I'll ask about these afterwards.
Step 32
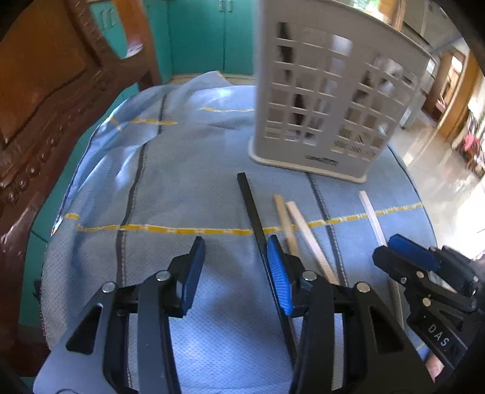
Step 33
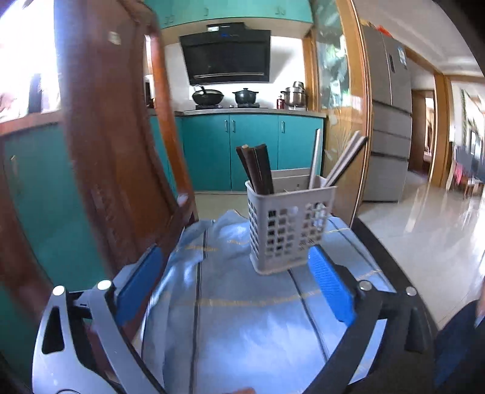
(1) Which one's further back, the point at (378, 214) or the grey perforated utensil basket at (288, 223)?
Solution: The point at (378, 214).
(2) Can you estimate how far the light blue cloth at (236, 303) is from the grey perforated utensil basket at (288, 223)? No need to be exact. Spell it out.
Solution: Fourteen centimetres.
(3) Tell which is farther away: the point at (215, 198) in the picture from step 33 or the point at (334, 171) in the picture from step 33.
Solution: The point at (215, 198) in the picture from step 33.
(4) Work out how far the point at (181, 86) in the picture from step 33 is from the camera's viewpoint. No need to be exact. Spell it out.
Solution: One hundred seventy-seven centimetres.
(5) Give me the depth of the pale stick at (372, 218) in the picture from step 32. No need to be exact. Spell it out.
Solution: Fourteen centimetres.
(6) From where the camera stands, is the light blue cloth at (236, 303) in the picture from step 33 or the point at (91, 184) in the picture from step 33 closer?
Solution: The point at (91, 184) in the picture from step 33.
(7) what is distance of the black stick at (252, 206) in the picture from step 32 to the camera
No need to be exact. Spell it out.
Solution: Fourteen centimetres.
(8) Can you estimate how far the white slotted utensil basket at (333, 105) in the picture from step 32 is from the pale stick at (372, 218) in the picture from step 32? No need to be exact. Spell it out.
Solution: Eleven centimetres.
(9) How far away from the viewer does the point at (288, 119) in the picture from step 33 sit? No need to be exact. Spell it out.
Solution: One hundred forty-two centimetres.
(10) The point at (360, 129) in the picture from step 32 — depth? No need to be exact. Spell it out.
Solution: Twelve centimetres.
